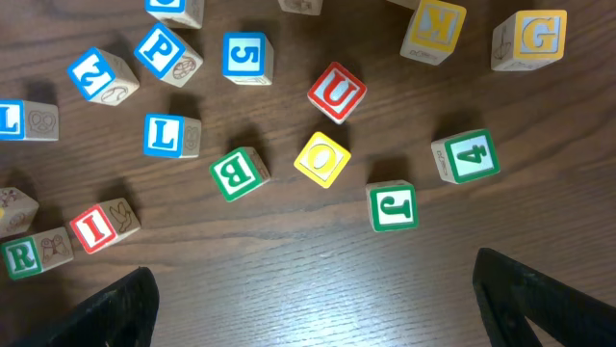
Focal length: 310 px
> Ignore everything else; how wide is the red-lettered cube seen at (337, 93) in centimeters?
3.2 cm
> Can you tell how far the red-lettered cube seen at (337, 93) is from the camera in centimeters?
21.2 cm
